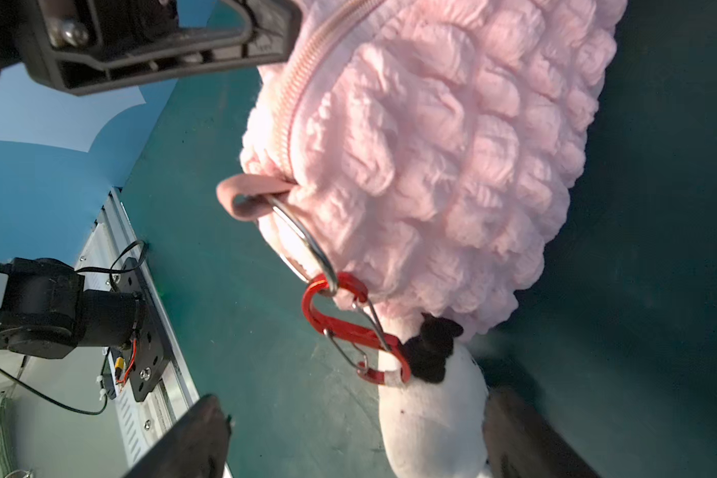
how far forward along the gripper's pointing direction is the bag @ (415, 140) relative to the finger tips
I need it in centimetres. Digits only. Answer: 5.5
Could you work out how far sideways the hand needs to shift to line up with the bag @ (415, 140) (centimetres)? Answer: right: 2.3
